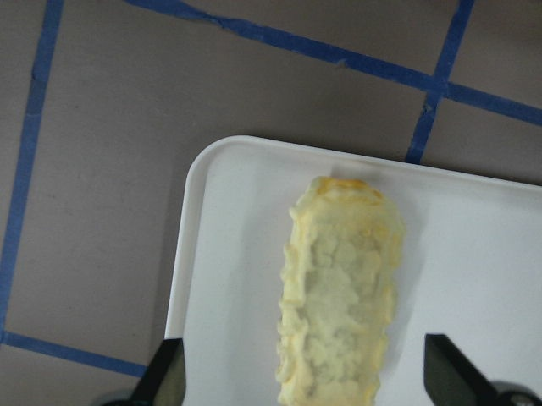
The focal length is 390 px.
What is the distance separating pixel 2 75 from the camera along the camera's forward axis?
0.786 ft

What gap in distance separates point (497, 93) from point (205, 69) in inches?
7.14

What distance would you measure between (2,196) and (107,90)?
98 millimetres

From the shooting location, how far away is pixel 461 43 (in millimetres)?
239

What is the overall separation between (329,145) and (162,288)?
146mm

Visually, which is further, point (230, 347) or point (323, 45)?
point (230, 347)

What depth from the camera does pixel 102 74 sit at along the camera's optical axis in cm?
24.0

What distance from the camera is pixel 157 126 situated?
24.6 centimetres

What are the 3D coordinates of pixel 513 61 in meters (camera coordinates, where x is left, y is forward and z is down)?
(-0.148, 0.241, -0.087)

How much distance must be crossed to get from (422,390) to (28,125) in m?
0.32

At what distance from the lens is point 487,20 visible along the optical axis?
0.776ft

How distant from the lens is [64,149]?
0.25 metres

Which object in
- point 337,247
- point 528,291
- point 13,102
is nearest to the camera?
point 337,247

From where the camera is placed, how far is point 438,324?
269 millimetres

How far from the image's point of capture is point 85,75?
0.787 ft

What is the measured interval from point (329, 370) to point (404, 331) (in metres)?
0.07

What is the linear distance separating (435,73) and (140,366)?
276 mm

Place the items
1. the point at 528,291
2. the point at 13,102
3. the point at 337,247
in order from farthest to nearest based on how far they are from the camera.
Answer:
1. the point at 528,291
2. the point at 13,102
3. the point at 337,247

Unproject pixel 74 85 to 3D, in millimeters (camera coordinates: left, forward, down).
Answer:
(121, 241, -72)

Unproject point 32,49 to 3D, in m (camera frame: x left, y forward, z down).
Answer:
(0.145, 0.237, -0.093)

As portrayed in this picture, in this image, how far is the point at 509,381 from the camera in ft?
0.91

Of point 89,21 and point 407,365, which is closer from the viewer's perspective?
point 89,21

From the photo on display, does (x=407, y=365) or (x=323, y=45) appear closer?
(x=323, y=45)
